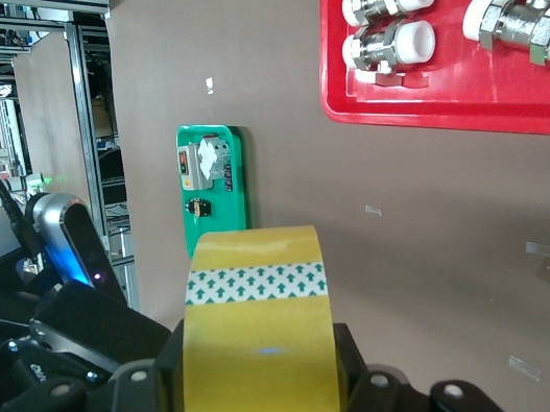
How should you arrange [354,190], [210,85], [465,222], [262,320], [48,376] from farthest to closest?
[210,85]
[354,190]
[465,222]
[48,376]
[262,320]

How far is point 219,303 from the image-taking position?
0.135m

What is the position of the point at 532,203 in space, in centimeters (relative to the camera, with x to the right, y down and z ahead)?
(24.8, -0.2, 37.4)

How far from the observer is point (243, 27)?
27.97 inches

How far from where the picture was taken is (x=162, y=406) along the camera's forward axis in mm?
110

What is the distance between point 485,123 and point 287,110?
1.118 feet

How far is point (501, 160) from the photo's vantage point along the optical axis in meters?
0.390

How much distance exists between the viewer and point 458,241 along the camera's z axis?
0.445 m

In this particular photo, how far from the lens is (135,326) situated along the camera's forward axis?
228 mm

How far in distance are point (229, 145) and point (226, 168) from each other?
0.045 meters

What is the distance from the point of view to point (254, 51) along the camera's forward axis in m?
0.697

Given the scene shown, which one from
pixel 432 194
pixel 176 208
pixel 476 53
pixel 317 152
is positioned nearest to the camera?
pixel 476 53

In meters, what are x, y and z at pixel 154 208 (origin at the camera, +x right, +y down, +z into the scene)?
(-0.370, 0.006, 1.269)

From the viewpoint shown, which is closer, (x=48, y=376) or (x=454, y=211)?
(x=48, y=376)

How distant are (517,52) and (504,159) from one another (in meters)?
0.100

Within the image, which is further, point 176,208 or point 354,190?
point 176,208

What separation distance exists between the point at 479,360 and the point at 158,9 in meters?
1.002

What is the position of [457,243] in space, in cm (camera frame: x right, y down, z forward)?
(20.7, 4.2, 44.7)

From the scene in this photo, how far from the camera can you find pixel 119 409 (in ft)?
0.332

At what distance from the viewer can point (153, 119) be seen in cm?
114.4

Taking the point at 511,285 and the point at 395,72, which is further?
the point at 395,72

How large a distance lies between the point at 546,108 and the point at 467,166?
9.8 cm

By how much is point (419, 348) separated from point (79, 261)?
1.379 ft
